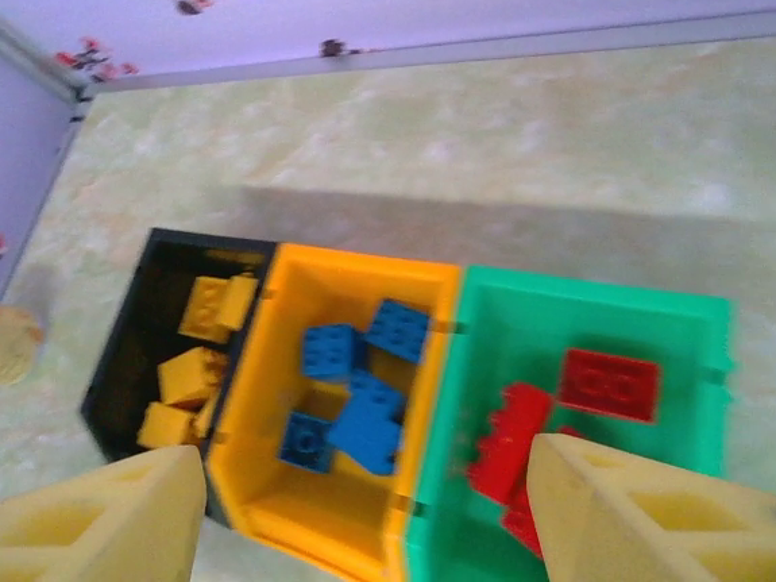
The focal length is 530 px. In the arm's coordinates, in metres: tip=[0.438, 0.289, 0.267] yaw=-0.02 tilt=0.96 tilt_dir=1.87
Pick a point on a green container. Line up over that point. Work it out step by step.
Green container: pixel (520, 319)
Where the gripper would land: (544, 496)
Error right in the picture: about 0.005 m (measured parallel to the ground, though from here the point appears left of the landing spot)
Error up in the picture: about 0.095 m
Picture right, in the arm's axes = (cos(yaw), sin(yaw)) = (cos(-0.02), sin(-0.02)) = (1.000, -0.020)
Picture up, in the arm's axes = (-sin(yaw), cos(yaw)) = (0.020, 1.000)
Move = error right * picture right + error up * picture up = 0.005 * (1.000, -0.020) + 0.095 * (0.020, 1.000) = (0.007, 0.095) m
New position = tip + move = (0.438, 0.289) + (0.007, 0.095) = (0.445, 0.384) m
Distance to move = sqrt(0.007^2 + 0.095^2) = 0.095 m
Lined up before the move (within 0.02 m)? 0.095 >= 0.02, so no
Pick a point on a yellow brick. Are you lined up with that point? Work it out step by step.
Yellow brick: pixel (166, 426)
Where the gripper would land: (544, 496)
Error right in the picture: about -0.249 m
Error up in the picture: about 0.052 m
Picture right, in the arm's axes = (cos(yaw), sin(yaw)) = (cos(-0.02), sin(-0.02)) = (1.000, -0.020)
Picture up, in the arm's axes = (-sin(yaw), cos(yaw)) = (0.020, 1.000)
Move = error right * picture right + error up * picture up = -0.249 * (1.000, -0.020) + 0.052 * (0.020, 1.000) = (-0.248, 0.057) m
New position = tip + move = (0.438, 0.289) + (-0.248, 0.057) = (0.190, 0.346) m
Distance to move = sqrt((-0.248)^2 + 0.057^2) = 0.254 m
Lined up (within 0.02 m)? 0.254 >= 0.02, so no
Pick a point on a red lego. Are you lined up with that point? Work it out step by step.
Red lego: pixel (603, 385)
Where the gripper would land: (544, 496)
Error right in the picture: about 0.042 m
Error up in the picture: about 0.053 m
Picture right, in the arm's axes = (cos(yaw), sin(yaw)) = (cos(-0.02), sin(-0.02)) = (1.000, -0.020)
Picture up, in the arm's axes = (-sin(yaw), cos(yaw)) = (0.020, 1.000)
Move = error right * picture right + error up * picture up = 0.042 * (1.000, -0.020) + 0.053 * (0.020, 1.000) = (0.043, 0.052) m
New position = tip + move = (0.438, 0.289) + (0.043, 0.052) = (0.481, 0.341) m
Distance to move = sqrt(0.043^2 + 0.052^2) = 0.067 m
Lined up (within 0.02 m)? 0.067 >= 0.02, so no
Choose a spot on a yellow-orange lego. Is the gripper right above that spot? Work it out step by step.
Yellow-orange lego: pixel (199, 324)
Where the gripper would land: (544, 496)
Error right in the picture: about -0.237 m
Error up in the picture: about 0.129 m
Picture right, in the arm's axes = (cos(yaw), sin(yaw)) = (cos(-0.02), sin(-0.02)) = (1.000, -0.020)
Picture up, in the arm's axes = (-sin(yaw), cos(yaw)) = (0.020, 1.000)
Move = error right * picture right + error up * picture up = -0.237 * (1.000, -0.020) + 0.129 * (0.020, 1.000) = (-0.234, 0.134) m
New position = tip + move = (0.438, 0.289) + (-0.234, 0.134) = (0.204, 0.423) m
Distance to move = sqrt((-0.234)^2 + 0.134^2) = 0.270 m
Lined up (within 0.02 m)? 0.270 >= 0.02, so no
